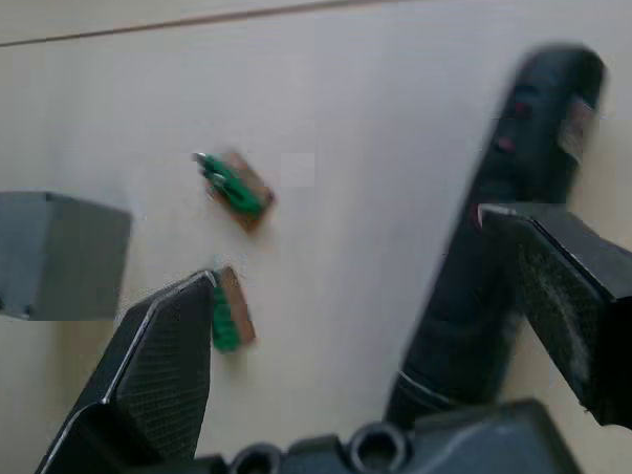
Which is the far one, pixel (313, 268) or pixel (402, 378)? pixel (313, 268)
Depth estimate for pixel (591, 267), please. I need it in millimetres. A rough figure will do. roughly 64 mm
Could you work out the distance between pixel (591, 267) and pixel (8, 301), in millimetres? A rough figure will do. roughly 234 mm
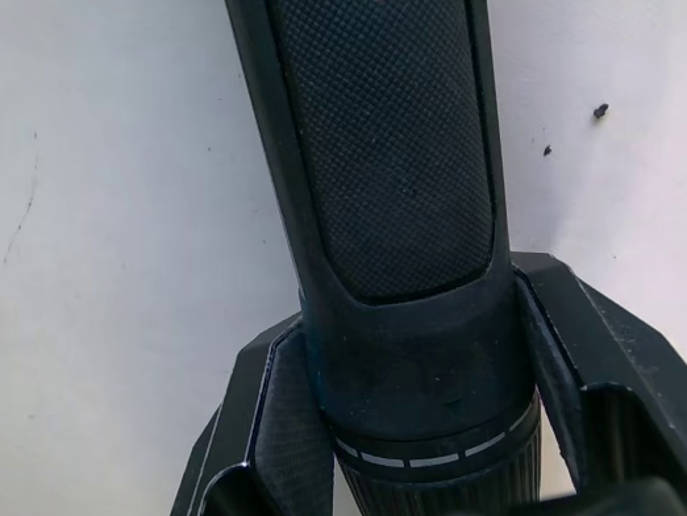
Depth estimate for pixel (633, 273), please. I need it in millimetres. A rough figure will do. roughly 101 mm
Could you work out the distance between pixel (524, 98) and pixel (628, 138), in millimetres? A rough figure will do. roughly 21 mm
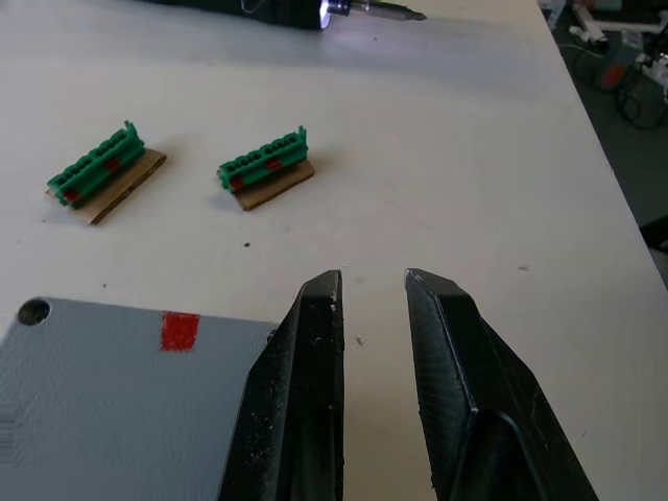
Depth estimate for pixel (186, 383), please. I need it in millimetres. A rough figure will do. roughly 105 mm
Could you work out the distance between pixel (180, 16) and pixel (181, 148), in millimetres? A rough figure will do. roughly 127 mm
